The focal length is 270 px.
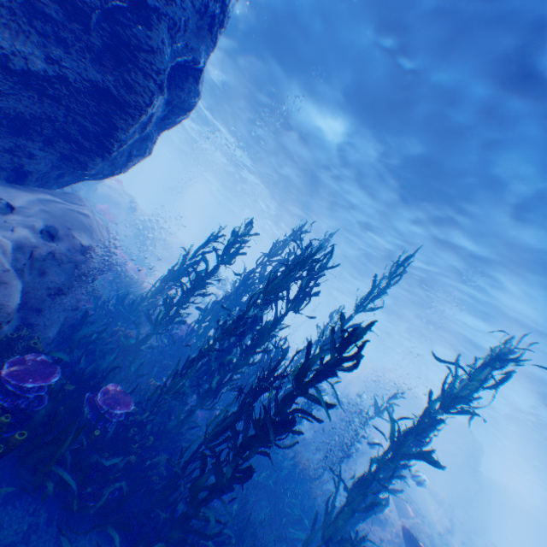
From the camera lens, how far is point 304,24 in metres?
9.59

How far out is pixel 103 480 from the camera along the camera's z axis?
494cm

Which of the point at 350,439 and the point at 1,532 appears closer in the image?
the point at 1,532

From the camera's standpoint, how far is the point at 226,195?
45.3 m

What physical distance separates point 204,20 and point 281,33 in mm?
6785

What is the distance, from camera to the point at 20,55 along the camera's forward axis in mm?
4453

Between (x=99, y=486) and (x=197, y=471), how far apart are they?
8.87 ft

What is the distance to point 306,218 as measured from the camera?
2523 centimetres

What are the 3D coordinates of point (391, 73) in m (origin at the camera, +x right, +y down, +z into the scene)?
(3.75, -6.35, 8.66)

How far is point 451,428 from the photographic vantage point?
3081cm

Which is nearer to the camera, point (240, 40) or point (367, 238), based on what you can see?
point (240, 40)

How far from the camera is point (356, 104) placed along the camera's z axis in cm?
1067

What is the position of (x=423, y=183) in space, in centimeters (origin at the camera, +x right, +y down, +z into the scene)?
(621, -373, 1133)

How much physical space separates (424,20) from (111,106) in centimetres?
790

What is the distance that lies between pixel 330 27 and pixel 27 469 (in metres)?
13.5

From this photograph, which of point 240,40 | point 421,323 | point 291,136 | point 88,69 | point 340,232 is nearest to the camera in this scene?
point 88,69

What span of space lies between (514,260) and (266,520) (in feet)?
41.4

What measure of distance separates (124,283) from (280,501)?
10.0 metres

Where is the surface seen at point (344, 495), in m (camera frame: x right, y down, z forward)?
(5.13, 15.94, 19.66)

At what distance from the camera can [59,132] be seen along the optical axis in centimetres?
573

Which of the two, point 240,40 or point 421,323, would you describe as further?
point 421,323

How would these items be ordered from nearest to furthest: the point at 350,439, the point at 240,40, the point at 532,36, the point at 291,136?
the point at 532,36
the point at 350,439
the point at 240,40
the point at 291,136

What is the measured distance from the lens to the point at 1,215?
16.9 feet
